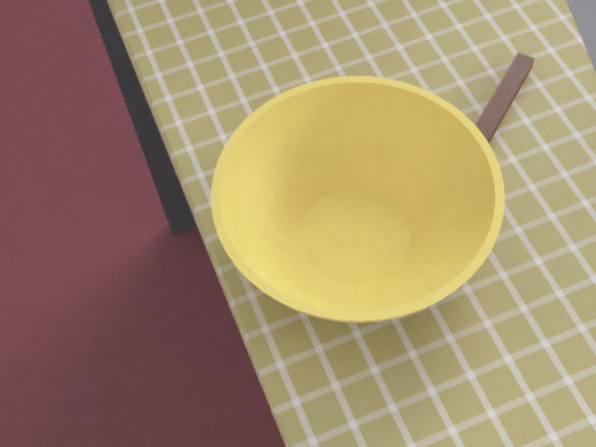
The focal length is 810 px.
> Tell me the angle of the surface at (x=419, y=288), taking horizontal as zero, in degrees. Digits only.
49
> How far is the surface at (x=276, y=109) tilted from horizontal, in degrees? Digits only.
72
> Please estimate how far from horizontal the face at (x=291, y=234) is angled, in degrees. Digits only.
41
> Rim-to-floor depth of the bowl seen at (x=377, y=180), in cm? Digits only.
5
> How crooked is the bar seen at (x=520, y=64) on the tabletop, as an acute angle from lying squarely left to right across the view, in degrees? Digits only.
60
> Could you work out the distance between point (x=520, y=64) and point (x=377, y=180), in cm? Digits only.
12
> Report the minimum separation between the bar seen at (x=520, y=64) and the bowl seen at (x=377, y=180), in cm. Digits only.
4
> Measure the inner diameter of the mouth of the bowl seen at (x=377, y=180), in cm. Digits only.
14
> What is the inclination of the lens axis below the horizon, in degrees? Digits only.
59
